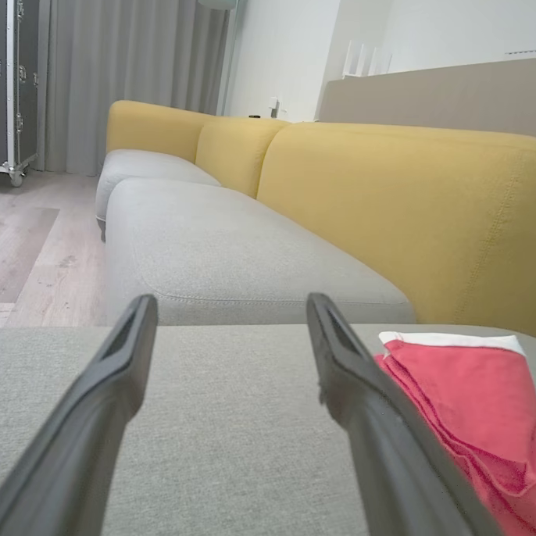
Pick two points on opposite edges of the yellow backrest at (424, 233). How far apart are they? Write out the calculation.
Real size ≈ 41.7 cm
Endpoints: (415, 311), (437, 128)
Apparent size = √((437 - 415)² + (311 - 128)²) = 184 px
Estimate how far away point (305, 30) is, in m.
1.961
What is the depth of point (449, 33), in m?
1.443
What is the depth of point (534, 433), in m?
0.235
